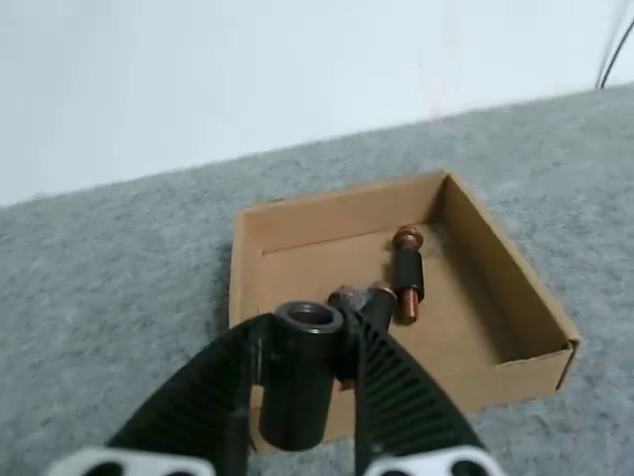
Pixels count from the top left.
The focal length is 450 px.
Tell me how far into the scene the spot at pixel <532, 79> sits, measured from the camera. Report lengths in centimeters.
47.0 cm

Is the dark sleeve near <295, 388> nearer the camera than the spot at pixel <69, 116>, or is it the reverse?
The dark sleeve near <295, 388>

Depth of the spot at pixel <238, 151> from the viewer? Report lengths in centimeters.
44.8 cm

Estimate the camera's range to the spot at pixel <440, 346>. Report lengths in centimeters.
24.0 cm

